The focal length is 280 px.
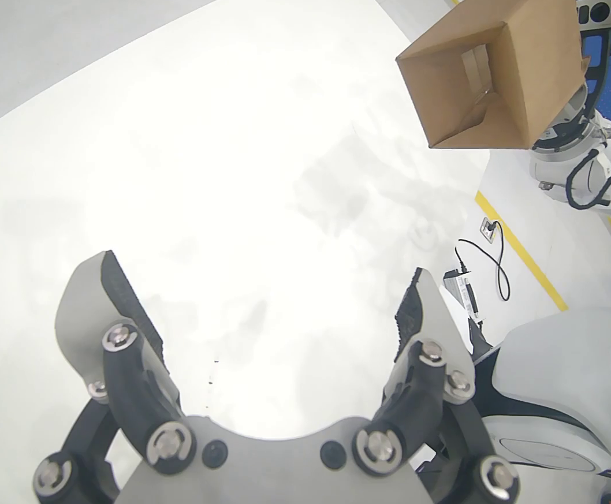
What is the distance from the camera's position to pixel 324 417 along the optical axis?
34.7 cm

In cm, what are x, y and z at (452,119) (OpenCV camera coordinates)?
(11.7, -10.6, 23.0)

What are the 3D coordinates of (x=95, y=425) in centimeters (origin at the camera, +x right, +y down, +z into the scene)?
(-5.8, 4.8, 6.7)

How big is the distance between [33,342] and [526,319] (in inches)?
86.12

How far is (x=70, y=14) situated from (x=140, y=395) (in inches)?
56.42

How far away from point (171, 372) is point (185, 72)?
375 mm

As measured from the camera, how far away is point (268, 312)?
339 mm

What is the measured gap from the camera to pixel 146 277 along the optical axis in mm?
276

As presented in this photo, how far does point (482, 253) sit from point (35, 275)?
1888 millimetres

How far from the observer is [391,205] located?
1.639 feet

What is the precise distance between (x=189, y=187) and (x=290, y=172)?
14.9cm

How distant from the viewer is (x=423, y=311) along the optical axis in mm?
100

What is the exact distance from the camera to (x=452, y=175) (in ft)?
2.01

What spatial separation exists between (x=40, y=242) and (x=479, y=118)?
397 millimetres

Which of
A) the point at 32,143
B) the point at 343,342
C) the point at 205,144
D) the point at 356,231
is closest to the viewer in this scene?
the point at 32,143

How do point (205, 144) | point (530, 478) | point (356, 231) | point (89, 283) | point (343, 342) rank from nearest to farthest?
point (89, 283) → point (205, 144) → point (343, 342) → point (356, 231) → point (530, 478)

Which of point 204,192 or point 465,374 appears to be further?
point 204,192

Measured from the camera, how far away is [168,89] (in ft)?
1.09

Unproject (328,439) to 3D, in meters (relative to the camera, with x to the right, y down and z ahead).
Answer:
(0.005, 0.042, 0.061)

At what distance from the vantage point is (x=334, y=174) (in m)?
0.45

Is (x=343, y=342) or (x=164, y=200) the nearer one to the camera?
(x=164, y=200)

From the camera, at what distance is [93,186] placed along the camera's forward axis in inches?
10.49

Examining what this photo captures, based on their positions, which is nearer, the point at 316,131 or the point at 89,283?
the point at 89,283
